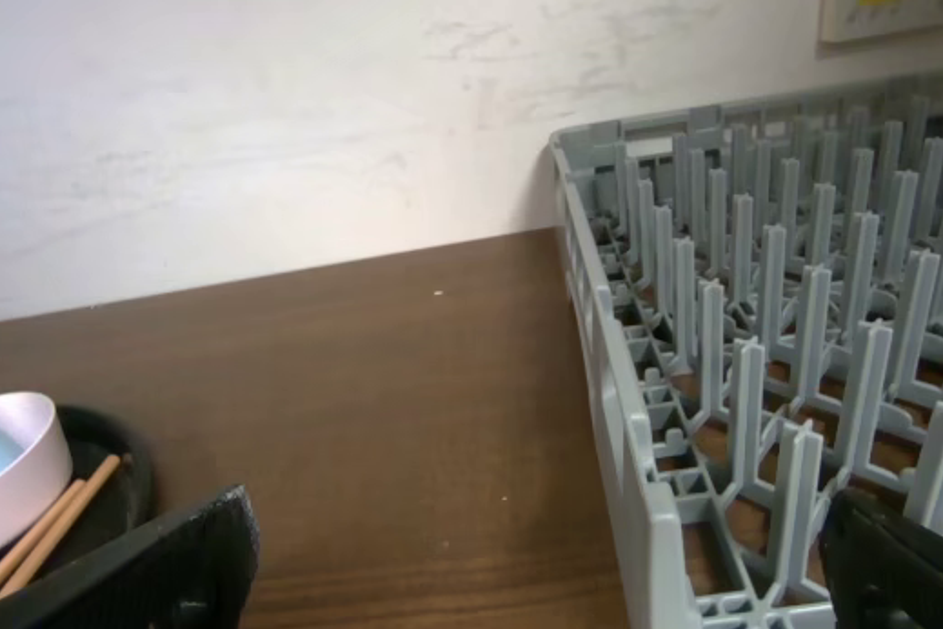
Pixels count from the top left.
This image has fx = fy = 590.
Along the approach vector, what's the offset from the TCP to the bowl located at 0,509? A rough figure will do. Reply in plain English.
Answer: The axial distance from the jaws to the bowl located at 0,509 is 17 centimeters.
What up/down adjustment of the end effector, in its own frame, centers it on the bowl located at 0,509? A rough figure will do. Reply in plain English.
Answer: For the arm to point straight at the bowl located at 0,509, its up/down shift in the gripper frame is 16 centimeters down.
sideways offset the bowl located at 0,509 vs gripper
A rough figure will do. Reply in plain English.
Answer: Compared with the fingertips, the bowl located at 0,509 sits off to the side by 29 centimeters left.
